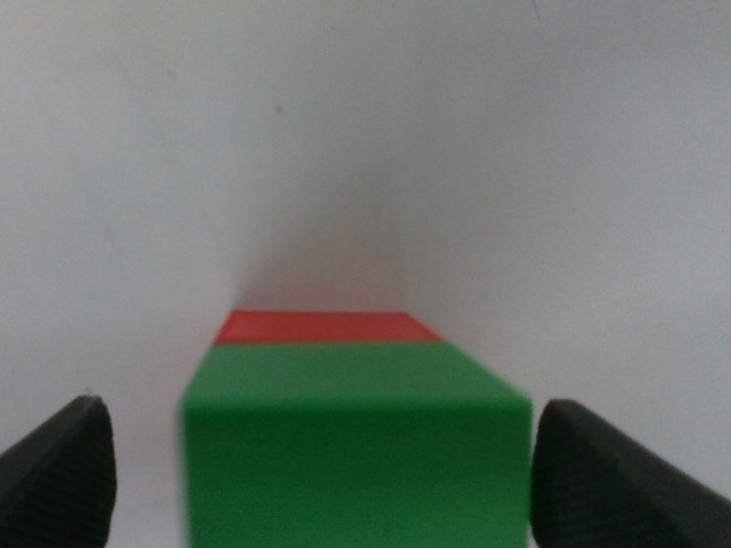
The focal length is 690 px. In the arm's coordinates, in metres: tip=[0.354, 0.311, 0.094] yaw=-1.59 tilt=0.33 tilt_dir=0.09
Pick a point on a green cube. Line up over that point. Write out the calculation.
Green cube: at (357, 455)
Where the gripper would land: (318, 456)
Error right in the picture ≈ 0.006 m
Error up in the picture ≈ 0.003 m
Picture right, in the arm's axes = (cos(yaw), sin(yaw)) = (cos(-1.59), sin(-1.59)) = (-0.019, -1.000)
Picture up, in the arm's axes = (-sin(yaw), cos(yaw)) = (1.000, -0.019)
Move = error right · picture right + error up · picture up = 0.006 · (-0.019, -1.000) + 0.003 · (1.000, -0.019) = (0.003, -0.006) m
Target = tip + move = (0.354, 0.311) + (0.003, -0.006) = (0.357, 0.305) m
Length of the move = √(0.003² + (-0.006)²) = 0.007 m
Lined up before the move (within 0.02 m)? 0.007 < 0.02, so yes
